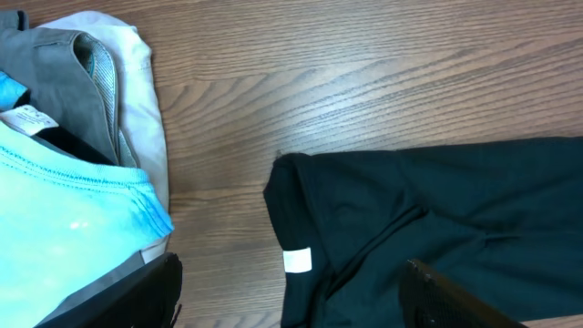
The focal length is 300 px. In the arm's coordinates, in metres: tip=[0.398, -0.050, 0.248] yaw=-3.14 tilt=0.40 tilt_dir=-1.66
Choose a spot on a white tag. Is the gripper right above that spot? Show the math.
White tag: at (296, 258)
Spot straight below the gripper: (282, 180)
Gap right in the image ≈ 0.016 m
Gap up in the image ≈ -0.089 m
Image right, in the arm's axes = (cos(yaw), sin(yaw)) = (cos(-3.14), sin(-3.14)) = (-1.000, -0.002)
Image up, in the arm's axes = (-sin(yaw), cos(yaw)) = (0.002, -1.000)
Move = gap right · image right + gap up · image up = 0.016 · (-1.000, -0.002) + (-0.089) · (0.002, -1.000) = (-0.016, 0.089) m
Target = tip + move = (0.398, -0.050) + (-0.016, 0.089) = (0.382, 0.039) m
Distance to move = √((-0.016)² + 0.089²) = 0.090 m
Lined up (within 0.02 m)? 0.090 ≥ 0.02, so no
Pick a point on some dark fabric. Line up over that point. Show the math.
Dark fabric: at (470, 208)
Spot straight below the gripper: (282, 180)
Gap right in the image ≈ 0.219 m
Gap up in the image ≈ -0.030 m
Image right, in the arm's axes = (cos(yaw), sin(yaw)) = (cos(-3.14), sin(-3.14)) = (-1.000, -0.002)
Image up, in the arm's axes = (-sin(yaw), cos(yaw)) = (0.002, -1.000)
Move = gap right · image right + gap up · image up = 0.219 · (-1.000, -0.002) + (-0.030) · (0.002, -1.000) = (-0.219, 0.030) m
Target = tip + move = (0.398, -0.050) + (-0.219, 0.030) = (0.179, -0.020) m
Distance to move = √((-0.219)² + 0.030²) = 0.221 m
Already lined up (within 0.02 m)? 0.221 ≥ 0.02, so no
